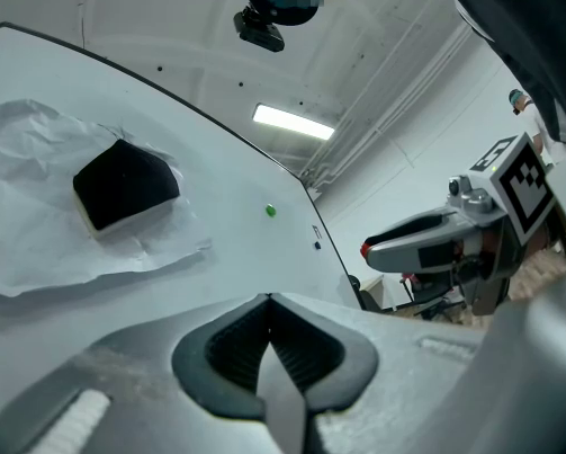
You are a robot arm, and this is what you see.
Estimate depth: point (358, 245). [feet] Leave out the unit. 11.0
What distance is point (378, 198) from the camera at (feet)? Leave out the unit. 9.7
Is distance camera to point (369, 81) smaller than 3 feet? no
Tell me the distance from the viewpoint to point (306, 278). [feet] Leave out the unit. 1.3
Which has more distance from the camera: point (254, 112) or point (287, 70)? point (287, 70)
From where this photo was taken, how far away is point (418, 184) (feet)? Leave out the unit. 7.9
